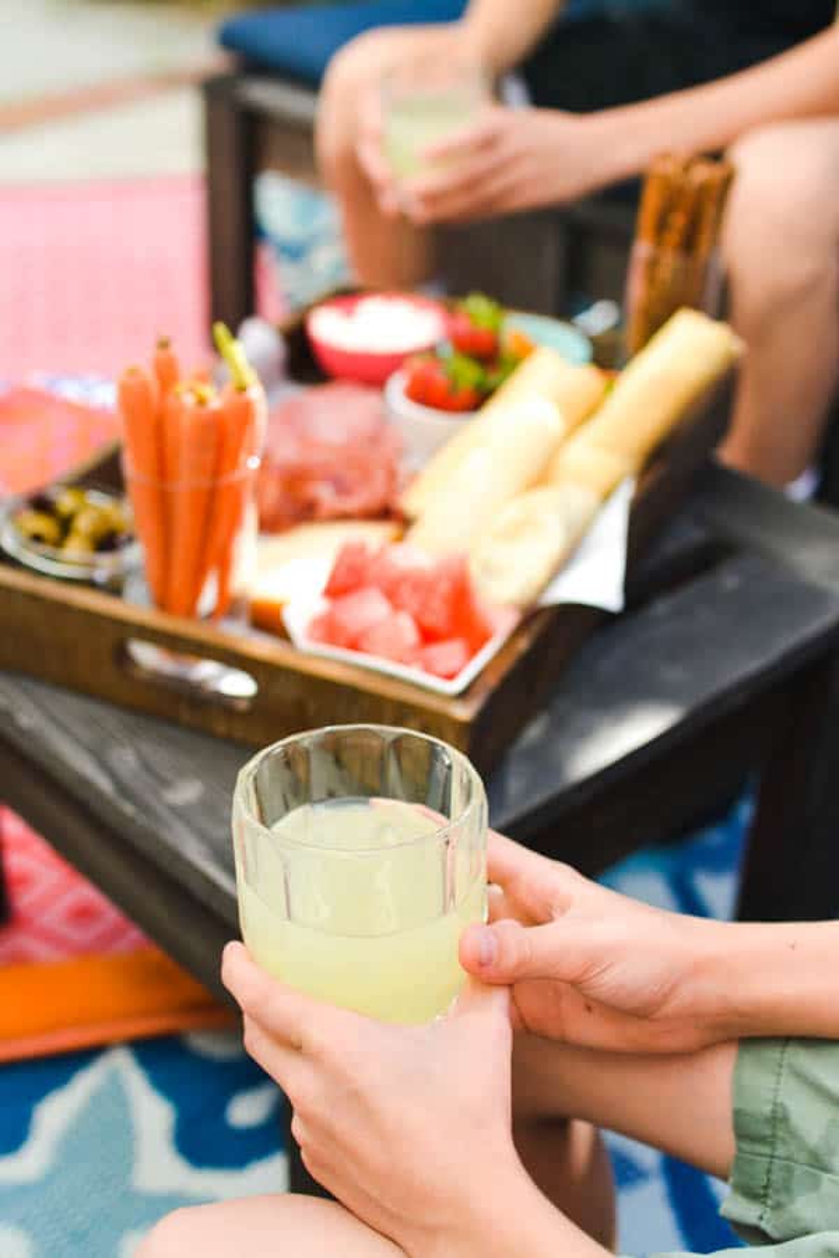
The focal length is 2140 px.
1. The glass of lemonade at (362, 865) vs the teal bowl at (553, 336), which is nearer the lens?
The glass of lemonade
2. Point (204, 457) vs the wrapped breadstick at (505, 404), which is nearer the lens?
Point (204, 457)
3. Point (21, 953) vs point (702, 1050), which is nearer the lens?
Point (702, 1050)
